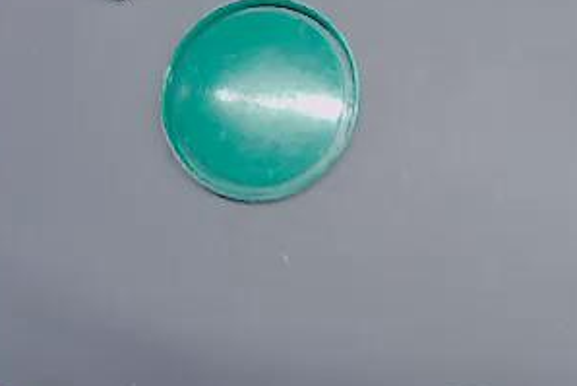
How wide does the green lid measure? No need to be exact. 87 mm
Could you estimate how far the green lid is from the camera? No need to be exact. 233 mm
